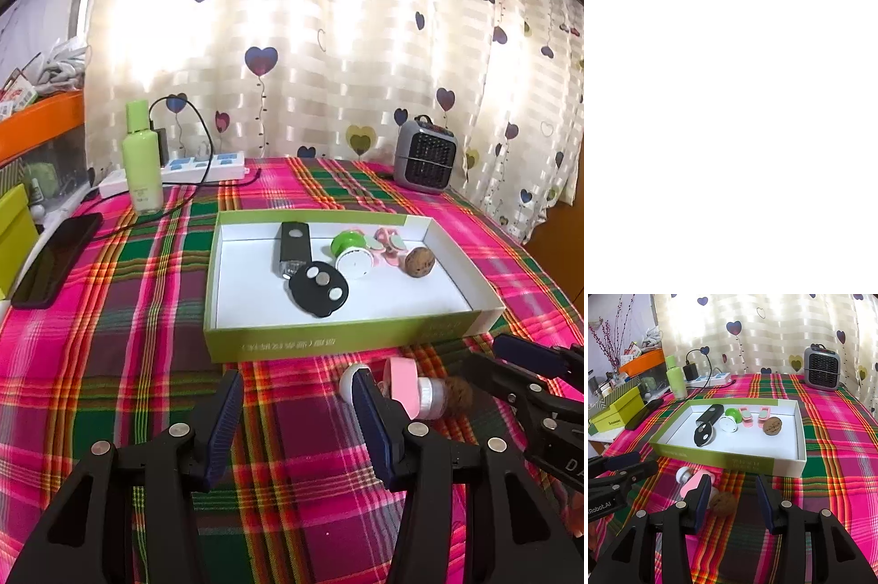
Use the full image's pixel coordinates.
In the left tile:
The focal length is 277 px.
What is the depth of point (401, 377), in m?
0.156
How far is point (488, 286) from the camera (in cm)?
21.0
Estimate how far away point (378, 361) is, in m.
0.188
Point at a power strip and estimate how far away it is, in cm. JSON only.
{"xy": [198, 167], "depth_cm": 37.2}
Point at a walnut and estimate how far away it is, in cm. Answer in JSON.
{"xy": [420, 261], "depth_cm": 24.2}
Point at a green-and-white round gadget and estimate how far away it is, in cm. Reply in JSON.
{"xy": [354, 254], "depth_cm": 22.4}
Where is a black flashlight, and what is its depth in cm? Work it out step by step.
Pixel: (295, 245)
Edges: (279, 250), (311, 248)
Apparent size = √((311 - 279)² + (250 - 248)²) = 32 px
True size ≈ 2.8 cm
Depth = focal length × true size / apparent size = 277 × 2.8 / 32 = 24.2 cm
